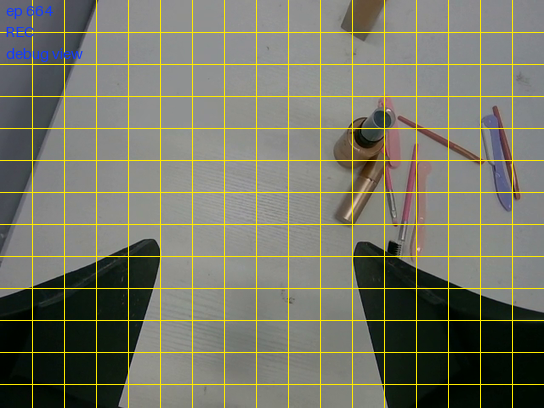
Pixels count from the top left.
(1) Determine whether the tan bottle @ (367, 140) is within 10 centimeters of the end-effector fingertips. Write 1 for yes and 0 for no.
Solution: 0
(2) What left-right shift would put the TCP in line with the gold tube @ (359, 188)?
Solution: 9.5 centimeters to the right.
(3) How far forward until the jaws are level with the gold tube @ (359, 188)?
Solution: 14.2 centimeters.
